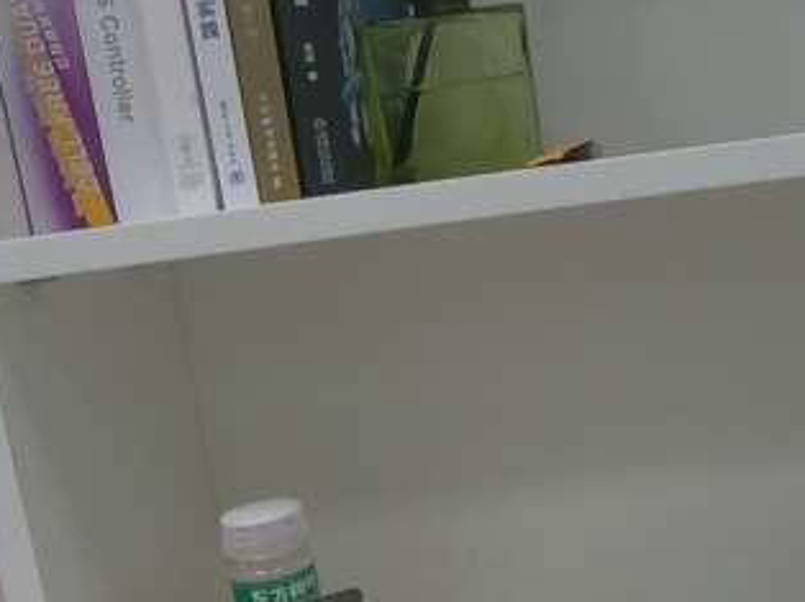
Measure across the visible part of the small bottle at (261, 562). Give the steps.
Actual span: about 4.1 cm
Edges: (225, 570), (311, 552)
Span in the image = sqrt((311 - 225)^2 + (570 - 552)^2) = 88 px
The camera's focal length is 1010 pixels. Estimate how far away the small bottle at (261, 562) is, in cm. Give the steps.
Distance from the camera = focal length * actual span / span in the image = 1010 * 4.1 / 88 = 47.1 cm
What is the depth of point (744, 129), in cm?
65.7
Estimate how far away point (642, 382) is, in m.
0.686
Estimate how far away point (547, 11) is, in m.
0.643
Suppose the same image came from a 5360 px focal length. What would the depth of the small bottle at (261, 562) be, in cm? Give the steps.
Distance from the camera = focal length * actual span / span in the image = 5360 * 4.1 / 88 = 249.7 cm
